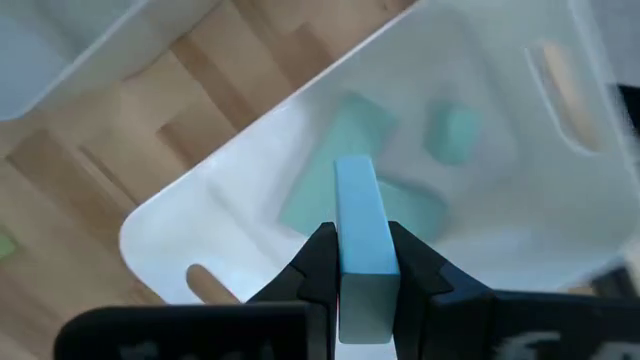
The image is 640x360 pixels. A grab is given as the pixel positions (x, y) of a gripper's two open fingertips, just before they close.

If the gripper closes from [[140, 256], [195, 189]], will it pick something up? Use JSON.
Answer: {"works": false, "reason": "slips"}

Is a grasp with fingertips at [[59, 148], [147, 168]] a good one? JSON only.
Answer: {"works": false, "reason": "finger_hits_object"}

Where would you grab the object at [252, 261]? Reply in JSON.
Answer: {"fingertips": [[137, 178], [220, 201]]}

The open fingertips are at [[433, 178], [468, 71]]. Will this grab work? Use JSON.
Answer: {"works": false, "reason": "blocked"}

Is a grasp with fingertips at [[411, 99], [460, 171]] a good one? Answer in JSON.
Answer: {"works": true}

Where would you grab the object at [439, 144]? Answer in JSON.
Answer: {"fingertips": [[419, 83], [477, 168]]}

